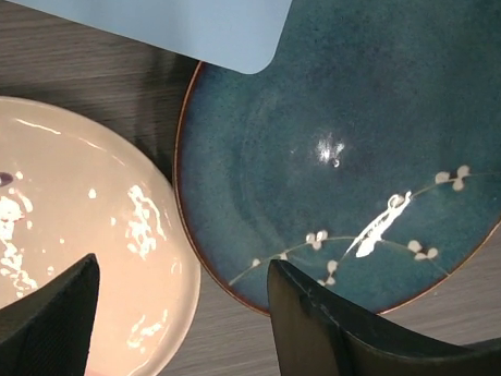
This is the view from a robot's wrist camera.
### Is the gripper horizontally offset to the right of the light blue clipboard at <210, 4>?
Nope

### The light blue clipboard at <210, 4> doesn't move. Which direction in the frame, up or down, does the teal plate at <363, 160> have to travel to reach it?
Up

### To get to the teal plate at <363, 160>, must the light blue clipboard at <210, 4> move right or left in the picture?
Right

